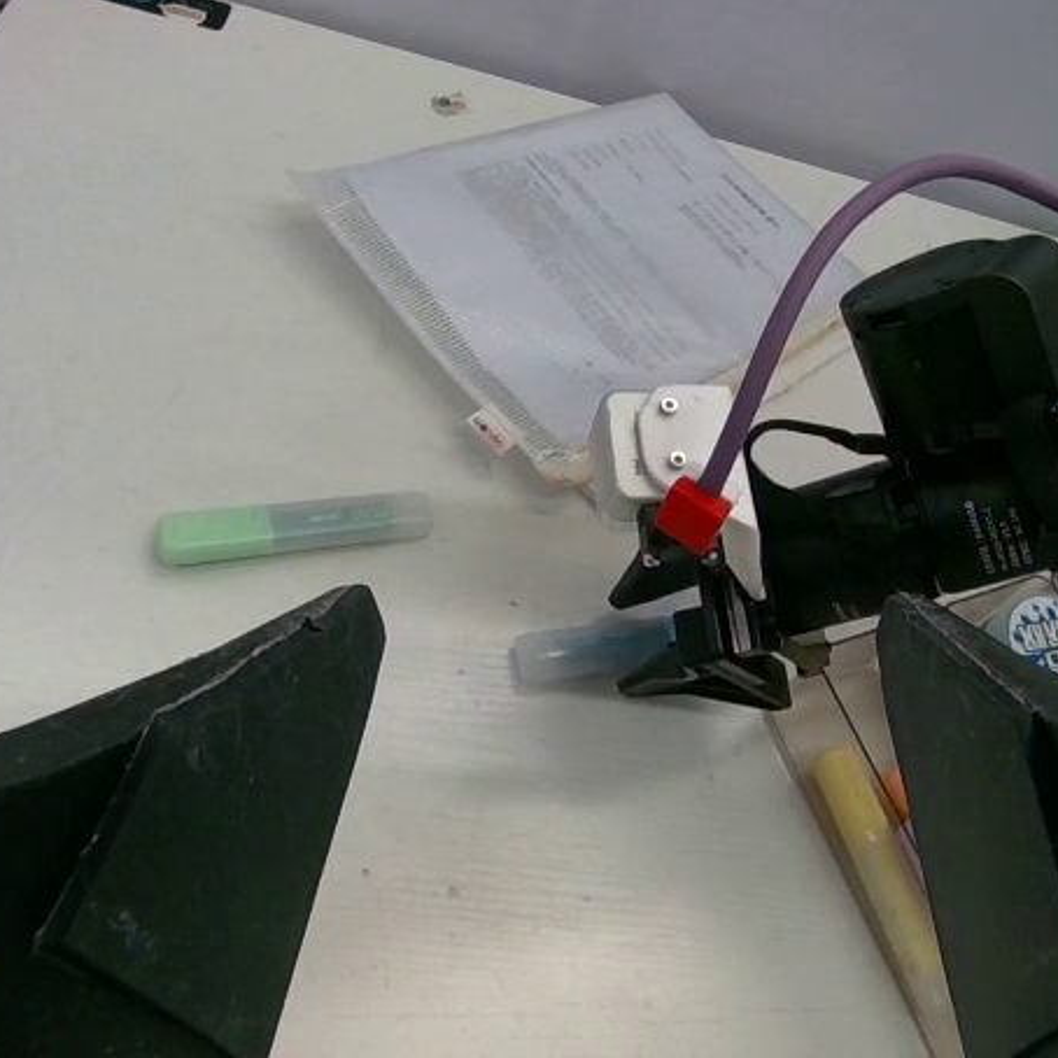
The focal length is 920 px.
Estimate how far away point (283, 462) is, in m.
0.440
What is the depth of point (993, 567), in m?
0.310
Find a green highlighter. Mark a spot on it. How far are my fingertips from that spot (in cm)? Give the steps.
Where the fingertips would meet: pixel (625, 611), depth ≈ 14.9 cm
Green highlighter: pixel (292, 527), depth ≈ 40.9 cm
Forward = object depth − fingertip depth = 40.9 − 14.9 = 26.0 cm
Right of the fingertips ≈ -15.9 cm
Down from the fingertips ≈ -0.8 cm
Total distance = √(forward² + right² + down²) = √(26.0² + (-15.9)² + (-0.8)²) = 30.5 cm
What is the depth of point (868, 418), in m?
0.586
